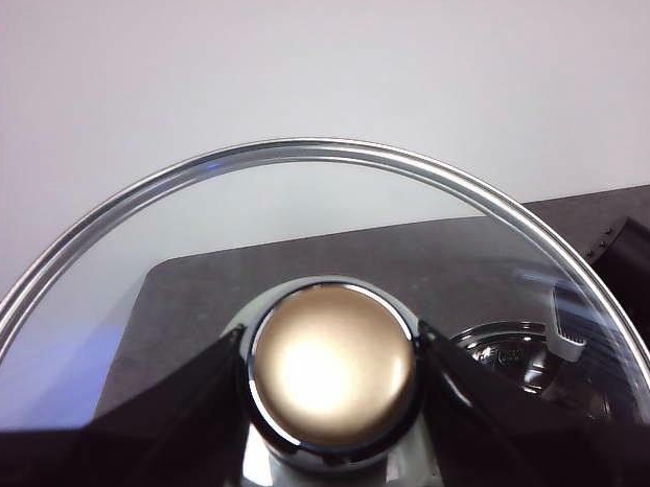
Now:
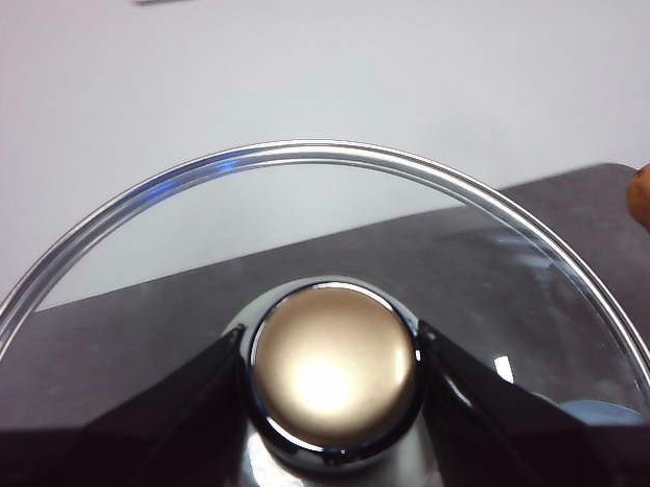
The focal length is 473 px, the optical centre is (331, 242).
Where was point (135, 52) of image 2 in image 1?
[295, 34]
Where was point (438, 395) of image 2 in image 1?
on the gripper
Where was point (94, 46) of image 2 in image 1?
[263, 28]
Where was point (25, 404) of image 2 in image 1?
[178, 328]
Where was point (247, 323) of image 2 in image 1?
on the gripper
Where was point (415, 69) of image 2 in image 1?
[553, 57]
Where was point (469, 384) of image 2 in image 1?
on the gripper
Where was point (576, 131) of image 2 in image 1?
out of view
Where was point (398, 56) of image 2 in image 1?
[537, 43]
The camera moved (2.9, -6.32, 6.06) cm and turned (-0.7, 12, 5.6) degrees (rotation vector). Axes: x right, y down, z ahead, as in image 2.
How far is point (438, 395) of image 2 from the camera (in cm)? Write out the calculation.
Match in image 1: it moves with the camera, so can't triangulate
Depth by eye ≈ 10.0 cm
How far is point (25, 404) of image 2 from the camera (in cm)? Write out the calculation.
Match in image 1: (178, 328)
Lens distortion: small
With the camera's turn undone = (178, 328) rotated by (0.7, -12, -5.6) degrees = (70, 351)
Shift in y = 351 - 404 = -53 px
Pixels from centre = 351 - 242 = 109 px
Depth = (focal length * move down - pixels from centre * move ahead) / shift = (473 * (-6.32) - 109 * 6.06) / (-53) = (-2989.36 - 660.54) / (-53) = -3649.9 / (-53) = 68.9 cm
